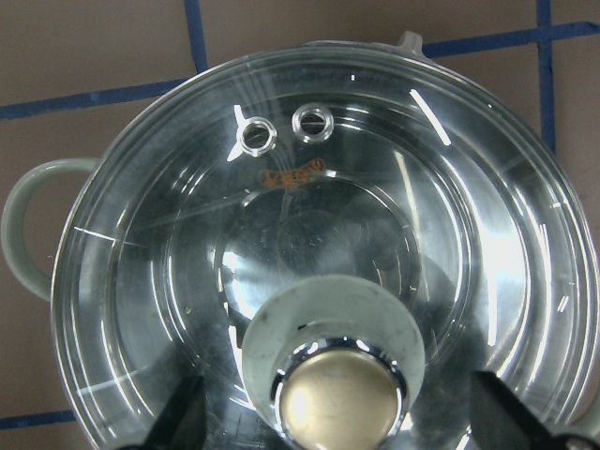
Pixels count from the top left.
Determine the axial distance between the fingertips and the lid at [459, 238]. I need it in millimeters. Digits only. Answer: 105
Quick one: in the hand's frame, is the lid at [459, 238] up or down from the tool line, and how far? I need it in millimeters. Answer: 41 up
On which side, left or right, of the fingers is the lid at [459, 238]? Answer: right
